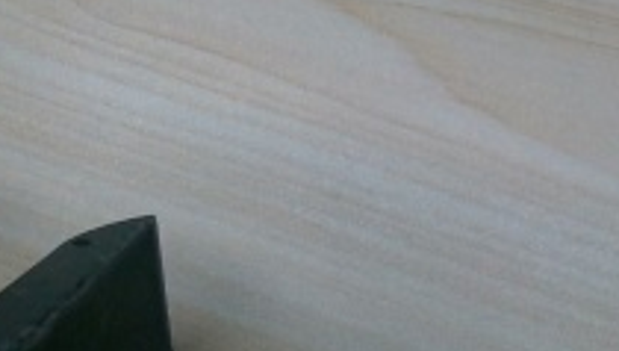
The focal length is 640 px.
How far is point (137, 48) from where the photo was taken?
0.447ft

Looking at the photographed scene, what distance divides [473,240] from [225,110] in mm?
53

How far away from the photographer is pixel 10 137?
0.422 feet

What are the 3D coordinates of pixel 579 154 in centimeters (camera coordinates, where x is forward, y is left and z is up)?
(11.2, -4.9, 0.4)

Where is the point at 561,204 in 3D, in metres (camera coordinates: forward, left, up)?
(0.107, -0.044, -0.005)

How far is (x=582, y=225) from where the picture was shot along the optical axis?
0.105 meters

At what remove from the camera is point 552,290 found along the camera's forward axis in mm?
100

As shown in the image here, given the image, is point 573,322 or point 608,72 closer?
point 573,322

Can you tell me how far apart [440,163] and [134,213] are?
5.5 centimetres

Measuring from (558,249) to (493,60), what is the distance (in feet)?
0.136

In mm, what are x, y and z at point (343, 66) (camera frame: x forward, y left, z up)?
(128, -7, 21)

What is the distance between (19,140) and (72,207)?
20 mm

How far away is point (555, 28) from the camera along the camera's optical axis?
12.7cm

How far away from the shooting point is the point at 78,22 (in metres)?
0.142

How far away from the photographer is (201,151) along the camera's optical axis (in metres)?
0.122

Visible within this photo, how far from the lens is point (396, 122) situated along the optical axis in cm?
12.0

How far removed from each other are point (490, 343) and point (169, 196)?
0.061 metres

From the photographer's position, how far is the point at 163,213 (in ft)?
0.382

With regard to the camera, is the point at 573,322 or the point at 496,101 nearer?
the point at 573,322

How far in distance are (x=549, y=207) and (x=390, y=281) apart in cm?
3.1

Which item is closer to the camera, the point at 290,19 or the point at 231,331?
the point at 231,331
